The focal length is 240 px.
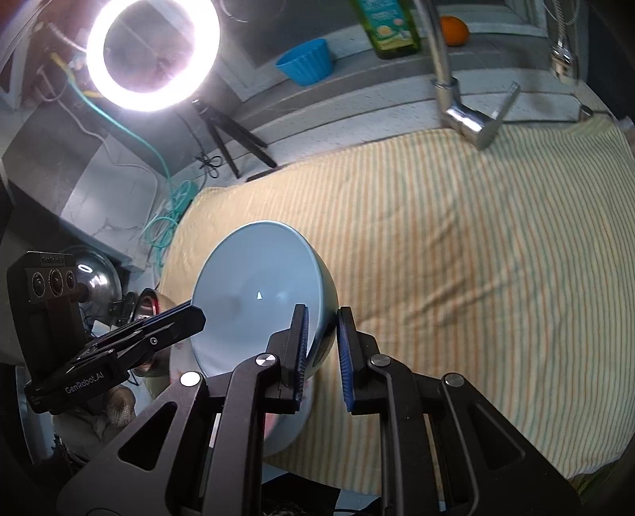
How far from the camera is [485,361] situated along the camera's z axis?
0.156 m

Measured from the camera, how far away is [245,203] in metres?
0.395

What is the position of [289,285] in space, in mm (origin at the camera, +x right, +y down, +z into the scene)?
(-19, 22, 155)

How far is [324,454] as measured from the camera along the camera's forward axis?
7.09 inches

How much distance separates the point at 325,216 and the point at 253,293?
159 millimetres

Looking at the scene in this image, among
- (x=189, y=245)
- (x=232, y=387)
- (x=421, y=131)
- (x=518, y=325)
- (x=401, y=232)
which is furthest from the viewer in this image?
(x=189, y=245)

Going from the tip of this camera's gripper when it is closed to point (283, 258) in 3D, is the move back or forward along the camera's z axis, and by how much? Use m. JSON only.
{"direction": "forward", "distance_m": 0.024}

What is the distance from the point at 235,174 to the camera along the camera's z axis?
503 mm

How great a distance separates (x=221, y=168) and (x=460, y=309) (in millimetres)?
612

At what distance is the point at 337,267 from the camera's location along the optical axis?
259 mm

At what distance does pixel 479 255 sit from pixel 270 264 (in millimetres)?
185

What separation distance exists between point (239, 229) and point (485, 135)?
0.274 metres

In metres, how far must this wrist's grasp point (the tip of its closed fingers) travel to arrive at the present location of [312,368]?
0.029

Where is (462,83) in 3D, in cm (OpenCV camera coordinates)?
(25.4, -29.6, 30.0)

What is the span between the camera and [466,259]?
7.81 inches

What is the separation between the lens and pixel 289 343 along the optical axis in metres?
0.088

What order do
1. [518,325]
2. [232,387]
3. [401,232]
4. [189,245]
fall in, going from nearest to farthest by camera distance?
[232,387] < [518,325] < [401,232] < [189,245]

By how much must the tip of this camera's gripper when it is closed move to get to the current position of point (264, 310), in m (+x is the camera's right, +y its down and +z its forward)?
(-0.039, 0.004, 0.034)

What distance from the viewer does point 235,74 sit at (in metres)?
0.459

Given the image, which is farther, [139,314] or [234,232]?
[139,314]

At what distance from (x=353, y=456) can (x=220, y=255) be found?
0.215m

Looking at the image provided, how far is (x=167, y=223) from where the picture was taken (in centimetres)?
61.5

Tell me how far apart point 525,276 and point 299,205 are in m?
0.284

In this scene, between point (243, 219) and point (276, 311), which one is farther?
point (243, 219)

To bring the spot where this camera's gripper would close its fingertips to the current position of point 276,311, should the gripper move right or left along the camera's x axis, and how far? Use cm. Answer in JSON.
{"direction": "left", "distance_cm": 2.9}

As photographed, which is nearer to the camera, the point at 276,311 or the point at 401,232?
the point at 276,311

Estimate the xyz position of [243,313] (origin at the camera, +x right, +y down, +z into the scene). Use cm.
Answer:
(-5.4, 4.4, 16.6)
